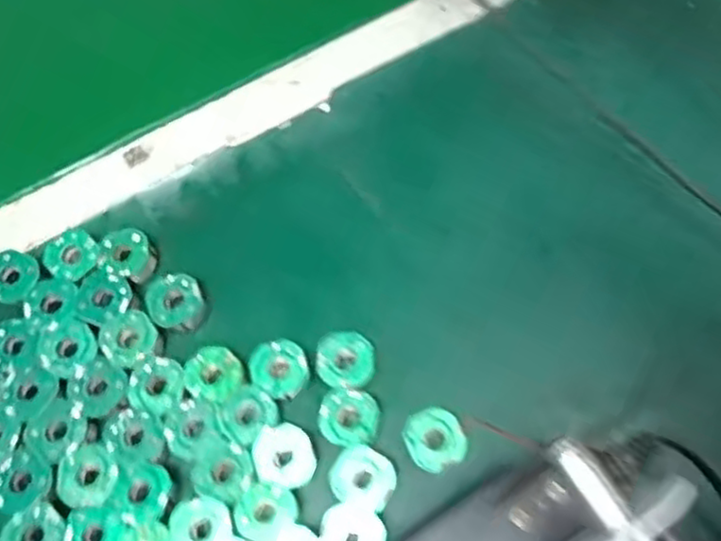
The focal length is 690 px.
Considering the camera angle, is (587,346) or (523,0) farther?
(523,0)

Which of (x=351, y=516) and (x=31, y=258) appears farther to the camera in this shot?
(x=31, y=258)

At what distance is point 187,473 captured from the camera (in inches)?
14.81

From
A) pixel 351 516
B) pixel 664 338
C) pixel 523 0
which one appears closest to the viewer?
pixel 351 516

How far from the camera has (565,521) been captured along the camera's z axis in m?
0.298

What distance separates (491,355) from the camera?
15.96 inches

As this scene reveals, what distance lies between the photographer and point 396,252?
1.420ft

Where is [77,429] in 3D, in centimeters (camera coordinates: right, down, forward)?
(-15.5, 8.7, 38.8)

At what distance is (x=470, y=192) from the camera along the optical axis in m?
0.450

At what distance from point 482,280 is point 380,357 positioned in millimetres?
81

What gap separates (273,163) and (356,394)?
0.169 m

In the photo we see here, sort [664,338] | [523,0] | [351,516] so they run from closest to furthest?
[351,516] < [664,338] < [523,0]

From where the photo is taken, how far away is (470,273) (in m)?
0.427

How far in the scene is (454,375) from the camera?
1.312 ft

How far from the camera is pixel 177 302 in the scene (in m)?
0.413

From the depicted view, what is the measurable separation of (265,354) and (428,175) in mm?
159

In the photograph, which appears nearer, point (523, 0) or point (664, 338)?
point (664, 338)

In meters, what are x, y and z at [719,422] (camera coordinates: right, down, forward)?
(0.201, 0.085, 0.378)

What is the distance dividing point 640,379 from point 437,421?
12.4cm

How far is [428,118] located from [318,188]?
0.089 meters

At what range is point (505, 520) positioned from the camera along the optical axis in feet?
0.998

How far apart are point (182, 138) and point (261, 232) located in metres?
0.092

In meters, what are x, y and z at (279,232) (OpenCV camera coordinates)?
(-0.051, -0.024, 0.441)
